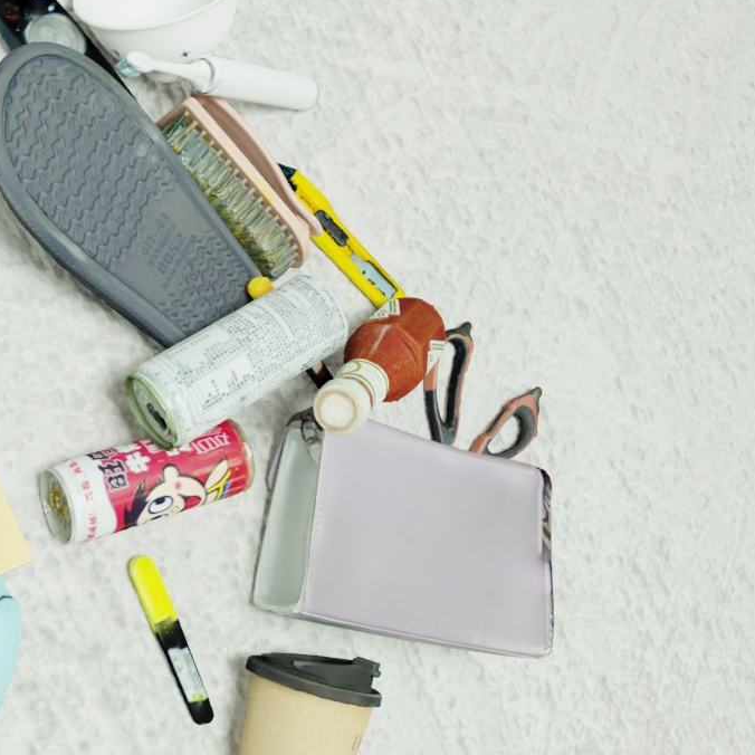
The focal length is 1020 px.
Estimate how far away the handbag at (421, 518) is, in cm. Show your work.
Edge pixels: (264, 510), (551, 560)
True size across the line of sight ≈ 20.7 cm
Size in the image = √((551 - 264)² + (560 - 510)²) = 291 px
Distance = focal length · true size / size in the image = 1020 · 20.7 / 291 = 72.6 cm
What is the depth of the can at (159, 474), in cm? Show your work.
Edge pixels: (42, 511), (251, 451)
True size across the line of sight ≈ 14.1 cm
Size in the image = √((251 - 42)² + (511 - 451)²) = 217 px
Distance = focal length · true size / size in the image = 1020 · 14.1 / 217 = 66.3 cm
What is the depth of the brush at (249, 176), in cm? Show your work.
Edge pixels: (183, 101), (303, 265)
True size across the line of sight ≈ 14.5 cm
Size in the image = √((303 - 183)² + (265 - 101)²) = 203 px
Distance = focal length · true size / size in the image = 1020 · 14.5 / 203 = 72.9 cm
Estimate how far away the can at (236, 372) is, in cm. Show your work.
Edge pixels: (136, 420), (335, 301)
True size across the line of sight ≈ 15.1 cm
Size in the image = √((335 - 136)² + (420 - 301)²) = 232 px
Distance = focal length · true size / size in the image = 1020 · 15.1 / 232 = 66.4 cm
